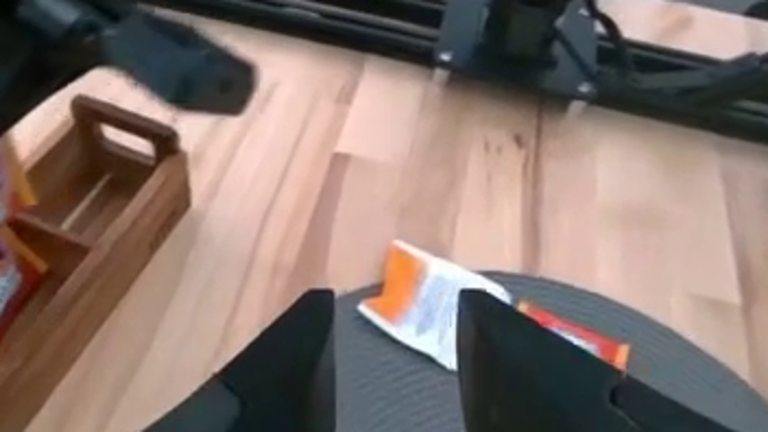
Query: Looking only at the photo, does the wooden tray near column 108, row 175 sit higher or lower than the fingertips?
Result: The wooden tray near column 108, row 175 is higher in the photo.
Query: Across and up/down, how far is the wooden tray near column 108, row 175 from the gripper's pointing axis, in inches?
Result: Go 6 in left and 3 in down.
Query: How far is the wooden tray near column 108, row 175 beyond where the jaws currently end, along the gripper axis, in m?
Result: It's 0.33 m.
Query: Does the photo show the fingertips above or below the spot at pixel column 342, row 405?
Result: The fingertips appear above the spot at pixel column 342, row 405 in the photo.
